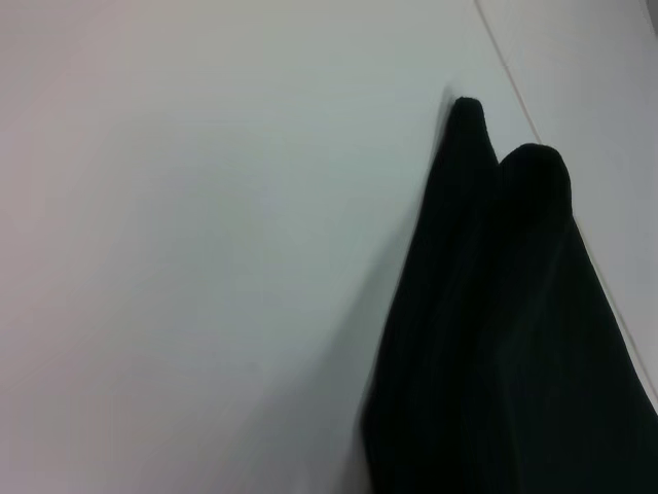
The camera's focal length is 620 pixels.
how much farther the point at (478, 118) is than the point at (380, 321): 3.2 inches
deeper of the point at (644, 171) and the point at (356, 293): the point at (644, 171)
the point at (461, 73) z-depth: 12.5 inches
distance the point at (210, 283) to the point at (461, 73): 8.2 inches
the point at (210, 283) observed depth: 6.4 inches
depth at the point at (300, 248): 7.7 inches
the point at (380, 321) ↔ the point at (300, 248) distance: 1.9 inches
